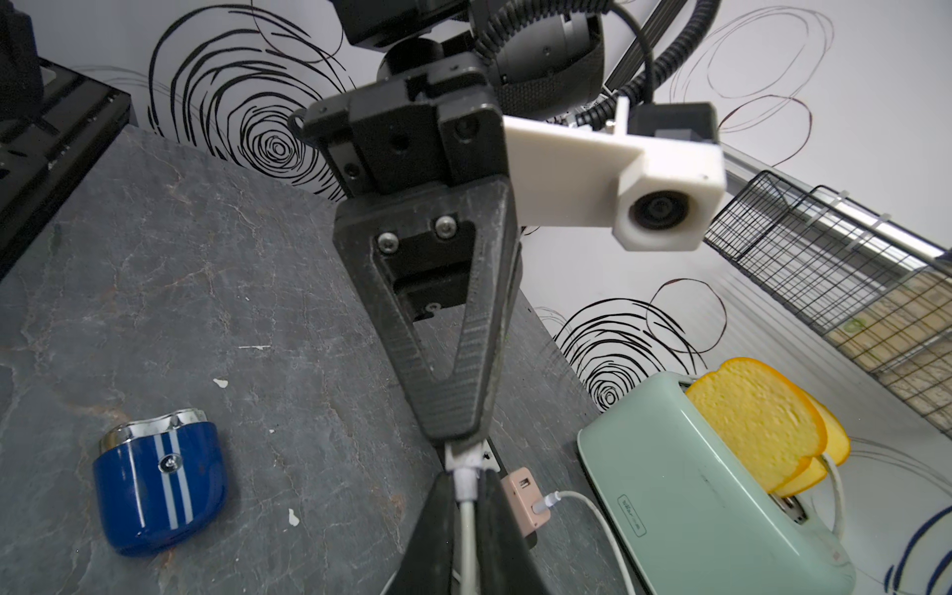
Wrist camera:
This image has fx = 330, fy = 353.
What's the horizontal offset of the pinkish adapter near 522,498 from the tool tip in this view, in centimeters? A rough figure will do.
4 cm right
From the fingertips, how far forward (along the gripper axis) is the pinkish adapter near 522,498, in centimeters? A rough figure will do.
Approx. 11 cm
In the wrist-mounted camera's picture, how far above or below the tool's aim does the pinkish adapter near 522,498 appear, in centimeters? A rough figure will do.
17 cm down
